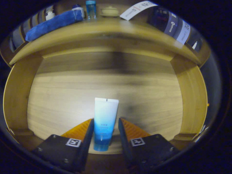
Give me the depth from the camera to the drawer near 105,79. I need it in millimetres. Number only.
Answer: 187
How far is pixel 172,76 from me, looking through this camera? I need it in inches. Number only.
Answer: 8.7
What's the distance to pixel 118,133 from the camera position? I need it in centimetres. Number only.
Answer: 14.1
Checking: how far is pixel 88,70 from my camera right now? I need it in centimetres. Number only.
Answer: 19.3
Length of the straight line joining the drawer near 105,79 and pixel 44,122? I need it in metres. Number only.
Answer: 0.210
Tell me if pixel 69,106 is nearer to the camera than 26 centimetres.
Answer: yes
